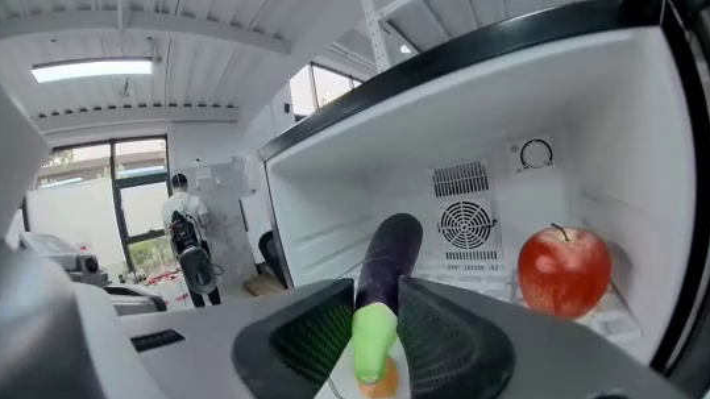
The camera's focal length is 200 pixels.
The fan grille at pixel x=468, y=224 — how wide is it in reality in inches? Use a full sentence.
A gripper closing on the fan grille at pixel x=468, y=224 needs an opening of about 3.2 inches.
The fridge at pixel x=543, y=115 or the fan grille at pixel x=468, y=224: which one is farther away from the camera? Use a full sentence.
In this photo, of the fridge at pixel x=543, y=115 and the fan grille at pixel x=468, y=224, the more distant one is the fan grille.
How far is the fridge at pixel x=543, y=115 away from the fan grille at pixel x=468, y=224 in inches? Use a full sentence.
The fan grille at pixel x=468, y=224 lies at a distance from the fridge at pixel x=543, y=115 of about 7.5 inches.
